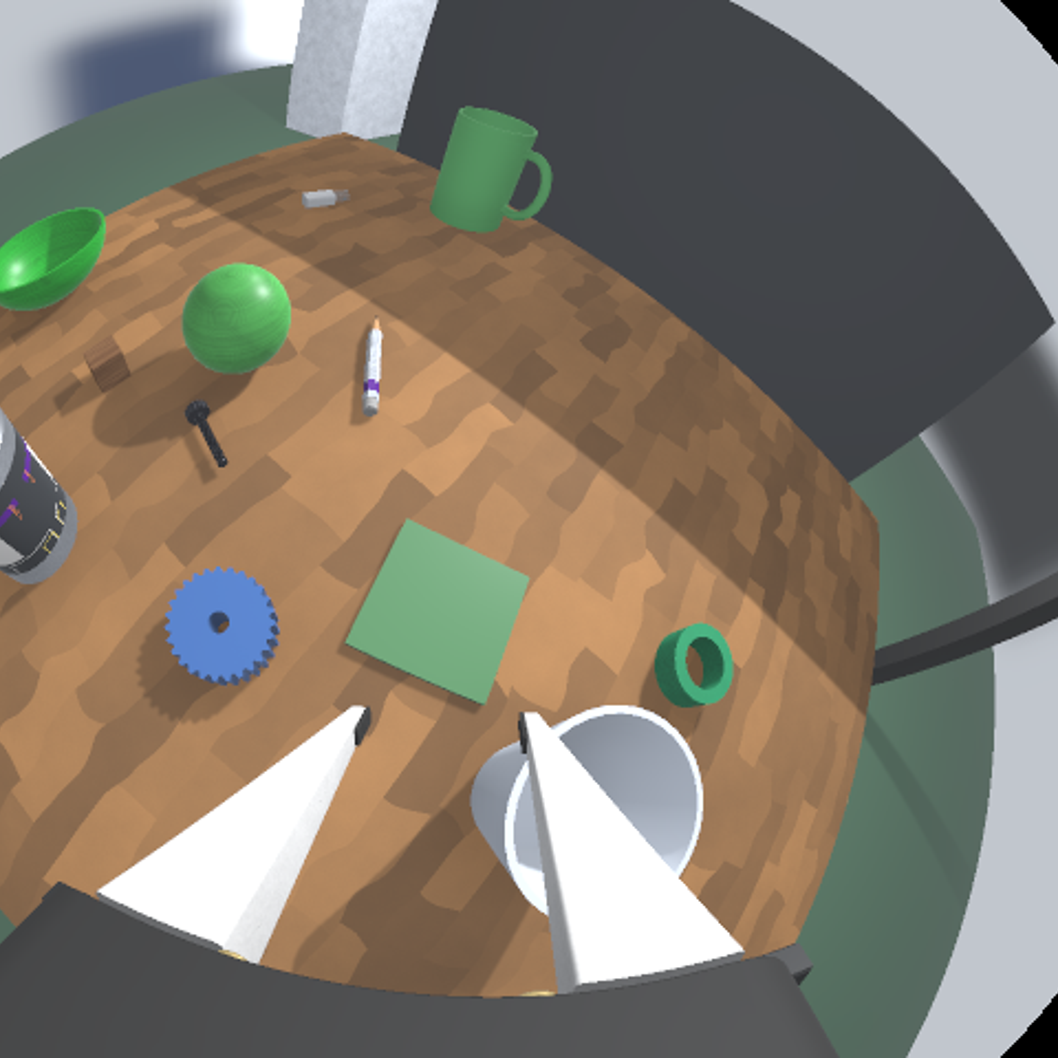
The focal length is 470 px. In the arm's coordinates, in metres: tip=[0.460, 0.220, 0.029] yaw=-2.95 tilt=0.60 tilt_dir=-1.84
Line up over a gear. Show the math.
Gear: at (208, 613)
Where the gripper would land if lowered straight down: (401, 723)
Gap right in the picture ≈ -0.092 m
Gap up in the picture ≈ 0.036 m
Picture right, in the arm's axes = (cos(yaw), sin(yaw)) = (cos(-2.95), sin(-2.95)) = (-0.982, -0.190)
Picture up, in the arm's axes = (-sin(yaw), cos(yaw)) = (0.190, -0.982)
Move = gap right × picture right + gap up × picture up = -0.092 × (-0.982, -0.190) + 0.036 × (0.190, -0.982) = (0.097, -0.018) m
Goal = tip + move = (0.460, 0.220) + (0.097, -0.018) = (0.557, 0.202) m
Length of the move = √(0.097² + (-0.018)²) = 0.099 m
Lined up to begin with (within 0.02 m)? 0.099 ≥ 0.02, so no
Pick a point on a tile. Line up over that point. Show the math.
Tile: at (439, 613)
Where the gripper would land if lowered straight down: (401, 723)
Gap right in the picture ≈ 0.015 m
Gap up in the picture ≈ 0.054 m
Picture right, in the arm's axes = (cos(yaw), sin(yaw)) = (cos(-2.95), sin(-2.95)) = (-0.982, -0.190)
Picture up, in the arm's axes = (-sin(yaw), cos(yaw)) = (0.190, -0.982)
Move = gap right × picture right + gap up × picture up = 0.015 × (-0.982, -0.190) + 0.054 × (0.190, -0.982) = (-0.004, -0.056) m
Goal = tip + move = (0.460, 0.220) + (-0.004, -0.056) = (0.456, 0.164) m
Length of the move = √((-0.004)² + (-0.056)²) = 0.056 m
Lined up to begin with (within 0.02 m)? 0.056 ≥ 0.02, so no
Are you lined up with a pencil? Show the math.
Pencil: at (371, 371)
Where the gripper would land if lowered straight down: (401, 723)
Gap right in the picture ≈ -0.038 m
Gap up in the picture ≈ 0.197 m
Picture right, in the arm's axes = (cos(yaw), sin(yaw)) = (cos(-2.95), sin(-2.95)) = (-0.982, -0.190)
Picture up, in the arm's axes = (-sin(yaw), cos(yaw)) = (0.190, -0.982)
Move = gap right × picture right + gap up × picture up = -0.038 × (-0.982, -0.190) + 0.197 × (0.190, -0.982) = (0.075, -0.186) m
Goal = tip + move = (0.460, 0.220) + (0.075, -0.186) = (0.535, 0.034) m
Length of the move = √(0.075² + (-0.186)²) = 0.201 m
Lined up (within 0.02 m)? 0.201 ≥ 0.02, so no
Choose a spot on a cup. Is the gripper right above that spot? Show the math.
Cup: at (622, 768)
Where the gripper would land if lowered straight down: (401, 723)
Gap right in the picture ≈ 0.091 m
Gap up in the picture ≈ -0.021 m
Picture right, in the arm's axes = (cos(yaw), sin(yaw)) = (cos(-2.95), sin(-2.95)) = (-0.982, -0.190)
Picture up, in the arm's axes = (-sin(yaw), cos(yaw)) = (0.190, -0.982)
Move = gap right × picture right + gap up × picture up = 0.091 × (-0.982, -0.190) + (-0.021) × (0.190, -0.982) = (-0.093, 0.003) m
Goal = tip + move = (0.460, 0.220) + (-0.093, 0.003) = (0.367, 0.223) m
Length of the move = √((-0.093)² + 0.003²) = 0.093 m
Lined up (within 0.02 m)? 0.093 ≥ 0.02, so no
